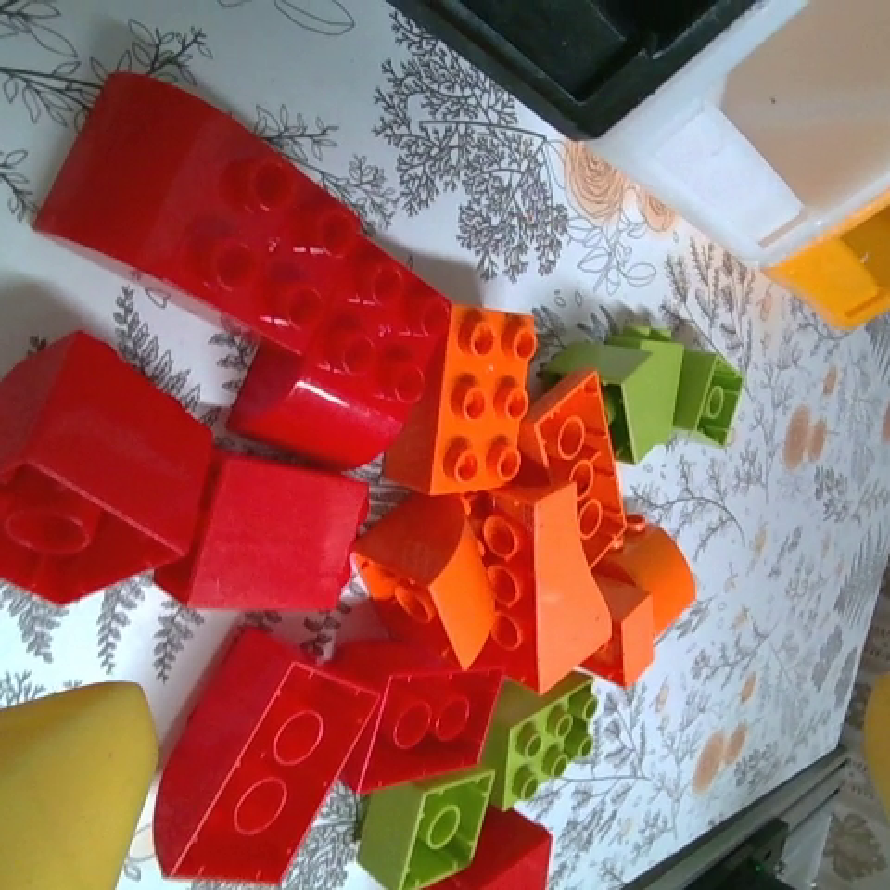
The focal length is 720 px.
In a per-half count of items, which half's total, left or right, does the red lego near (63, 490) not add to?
Right
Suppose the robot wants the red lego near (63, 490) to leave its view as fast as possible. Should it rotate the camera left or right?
Right
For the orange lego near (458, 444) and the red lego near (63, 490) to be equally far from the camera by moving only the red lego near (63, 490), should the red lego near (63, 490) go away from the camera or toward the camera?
Away from the camera
